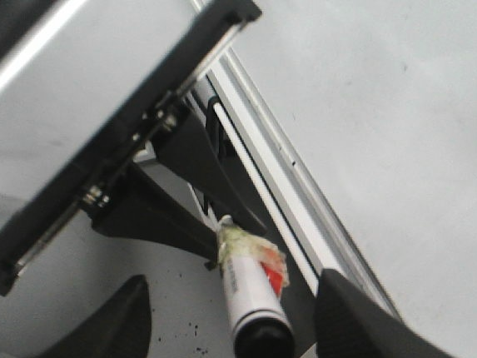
- Find: distance between gripper tips and the black cap near (265, 340).
- About 2.2 centimetres.
